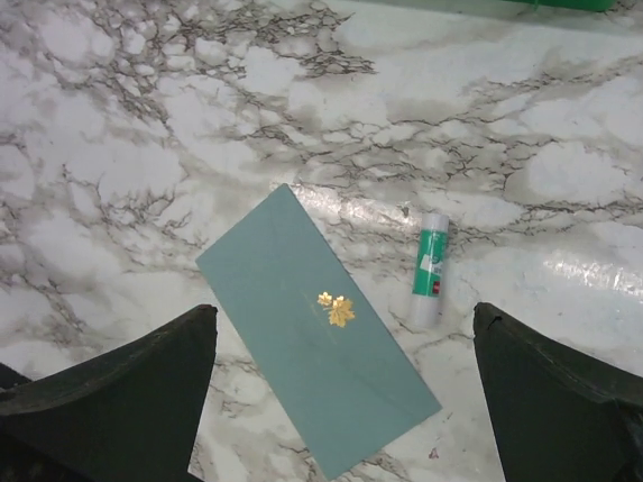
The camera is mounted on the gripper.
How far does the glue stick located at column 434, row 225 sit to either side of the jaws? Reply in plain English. In the left-right direction, the glue stick located at column 434, row 225 is displaced from the claw by 60mm right.
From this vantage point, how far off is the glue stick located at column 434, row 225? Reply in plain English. The glue stick located at column 434, row 225 sits 321mm from the camera.
